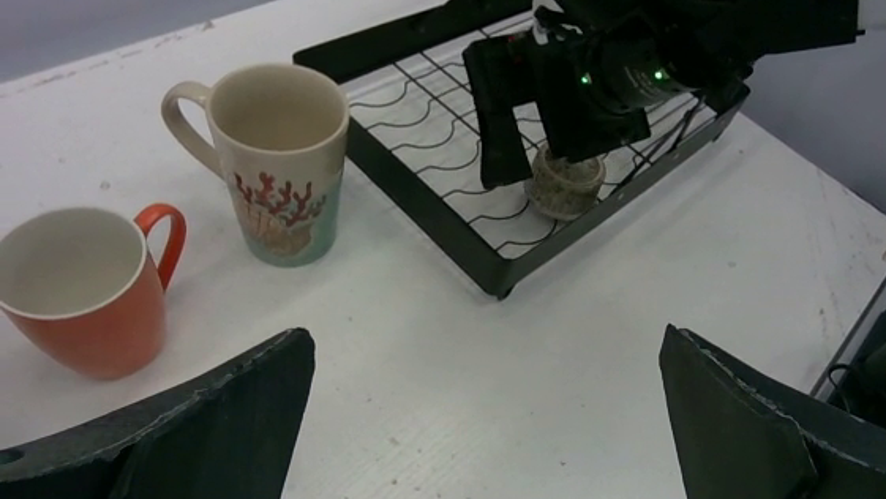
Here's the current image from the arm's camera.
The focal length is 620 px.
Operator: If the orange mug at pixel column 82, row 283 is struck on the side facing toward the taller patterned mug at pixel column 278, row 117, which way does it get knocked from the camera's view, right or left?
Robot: left
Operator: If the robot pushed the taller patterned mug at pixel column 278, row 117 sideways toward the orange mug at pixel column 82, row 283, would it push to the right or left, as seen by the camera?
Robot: left
